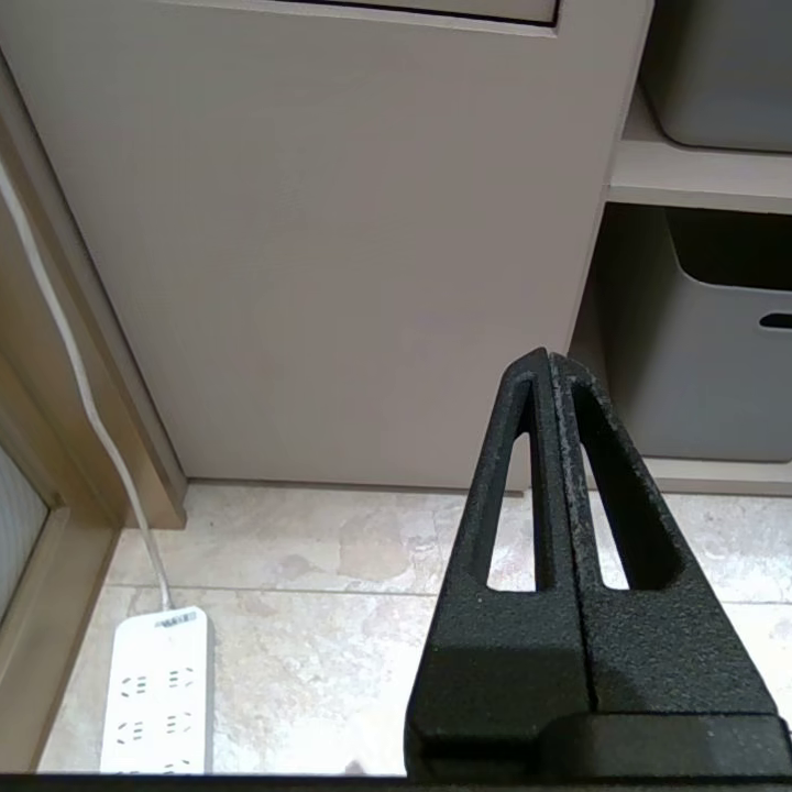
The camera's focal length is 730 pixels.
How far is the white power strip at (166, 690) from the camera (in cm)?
72.3
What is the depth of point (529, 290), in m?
0.635
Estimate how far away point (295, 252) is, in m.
0.596
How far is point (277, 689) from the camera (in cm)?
75.4
